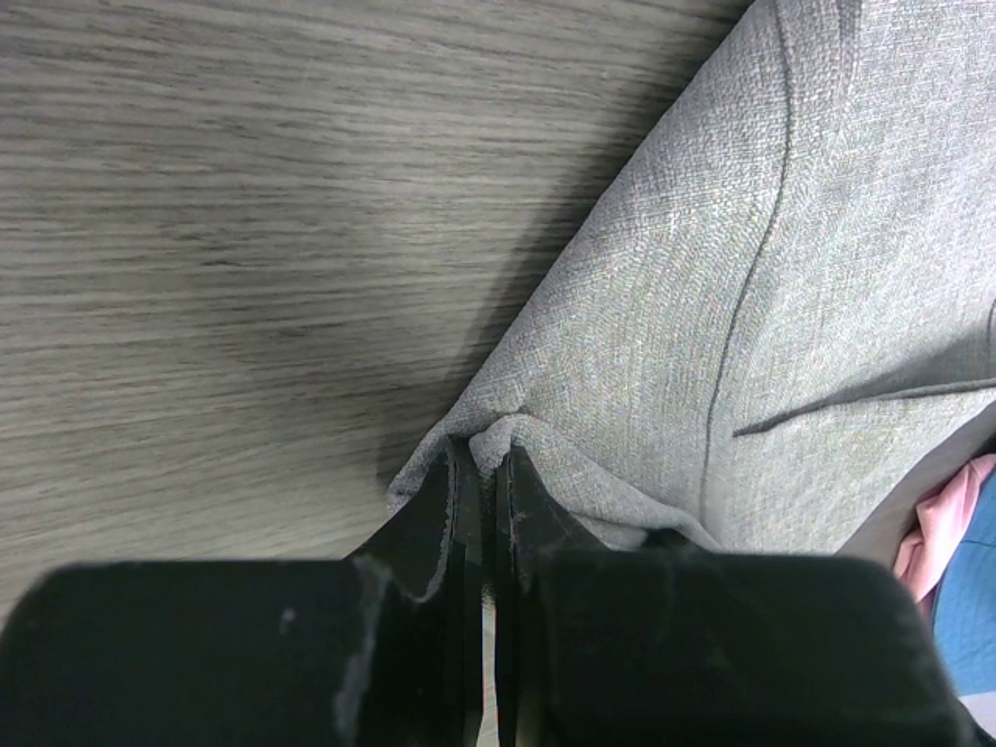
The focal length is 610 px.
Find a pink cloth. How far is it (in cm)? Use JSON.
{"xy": [928, 548], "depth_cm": 35.2}
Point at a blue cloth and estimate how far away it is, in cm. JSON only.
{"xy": [967, 595], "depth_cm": 36.5}
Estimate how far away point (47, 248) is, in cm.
9.4
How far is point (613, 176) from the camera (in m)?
0.138
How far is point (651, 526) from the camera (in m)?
0.194
